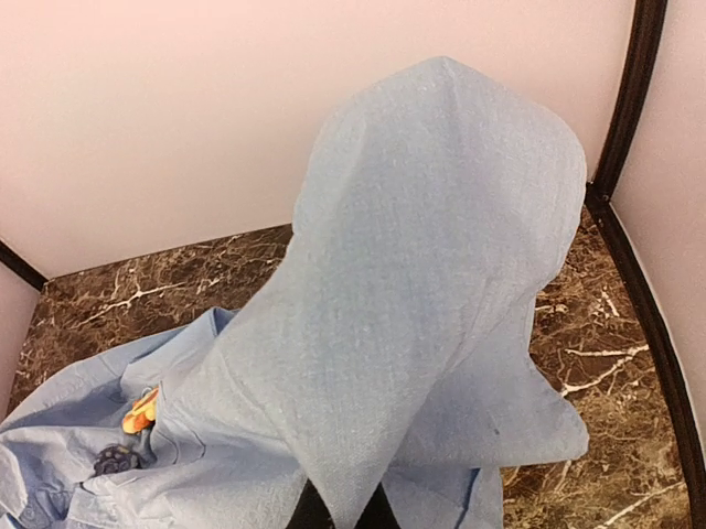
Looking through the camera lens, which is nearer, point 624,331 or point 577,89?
point 624,331

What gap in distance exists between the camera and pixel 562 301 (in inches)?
16.51

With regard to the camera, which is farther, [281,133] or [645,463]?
[281,133]

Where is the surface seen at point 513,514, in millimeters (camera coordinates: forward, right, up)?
(303, 175, -256)

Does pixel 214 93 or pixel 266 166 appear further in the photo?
pixel 266 166

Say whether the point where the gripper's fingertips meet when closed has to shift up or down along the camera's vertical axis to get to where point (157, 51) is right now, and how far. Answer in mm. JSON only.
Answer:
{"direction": "up", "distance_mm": 302}

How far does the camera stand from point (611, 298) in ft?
1.316

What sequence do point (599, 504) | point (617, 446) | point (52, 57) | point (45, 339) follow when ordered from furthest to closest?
point (45, 339) → point (52, 57) → point (617, 446) → point (599, 504)

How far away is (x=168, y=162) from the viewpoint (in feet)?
1.615

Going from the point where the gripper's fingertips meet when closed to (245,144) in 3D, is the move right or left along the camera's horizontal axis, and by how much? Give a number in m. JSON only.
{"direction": "left", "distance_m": 0.131}

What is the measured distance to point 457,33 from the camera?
0.357 metres

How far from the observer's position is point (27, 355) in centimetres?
58.8

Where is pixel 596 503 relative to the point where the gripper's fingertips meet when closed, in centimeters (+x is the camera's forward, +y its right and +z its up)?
(18.7, 26.6, -19.9)

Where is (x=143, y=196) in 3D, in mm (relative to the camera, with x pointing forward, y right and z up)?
(541, -318, 110)

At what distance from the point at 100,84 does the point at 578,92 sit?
629 millimetres

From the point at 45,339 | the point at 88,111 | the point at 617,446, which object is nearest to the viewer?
the point at 617,446

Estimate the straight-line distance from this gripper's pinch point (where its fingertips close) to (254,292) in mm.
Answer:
462

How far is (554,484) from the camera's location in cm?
30.8

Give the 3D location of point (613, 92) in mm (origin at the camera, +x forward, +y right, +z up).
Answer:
(394, 378, 242)

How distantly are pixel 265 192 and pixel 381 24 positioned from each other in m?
0.294

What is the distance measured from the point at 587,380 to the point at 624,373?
53mm

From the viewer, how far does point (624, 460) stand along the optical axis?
0.965ft

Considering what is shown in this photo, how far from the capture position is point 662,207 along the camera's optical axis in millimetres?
380

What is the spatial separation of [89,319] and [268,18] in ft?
1.955

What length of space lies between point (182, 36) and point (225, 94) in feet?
0.301

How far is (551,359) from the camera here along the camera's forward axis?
38.4 cm

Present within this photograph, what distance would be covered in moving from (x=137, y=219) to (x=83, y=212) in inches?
4.37
